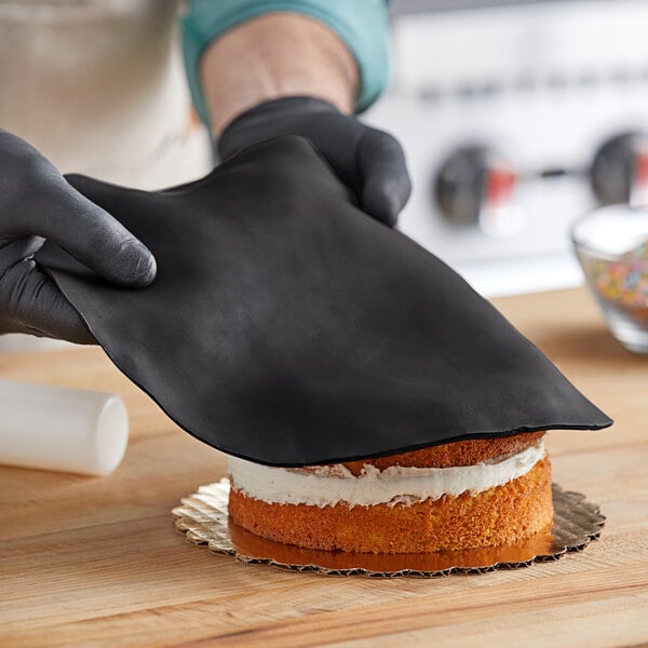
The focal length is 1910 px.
**Question:** Say whether the black latex glove @ (337, 147) is located less than 200 cm from the camera that shot this. Yes or no?
**Answer:** yes

**Question:** 120 cm — is the white frosting layer @ (375, 482) closer than that to the camera? Yes or no?
**Answer:** yes

**Question:** Camera distance of the black fondant sheet @ (309, 323)? Tell me briefly.
**Answer:** Around 87.7 cm.

**Question:** Please tell me the depth of the round cake @ (403, 497) as seen from the camera. Answer in a sentence.
**Answer:** The camera is 87.6 cm from the round cake @ (403, 497).

**Question:** the depth at the point at (30, 274)? Tell me briefly.
**Answer:** Roughly 86.9 cm.

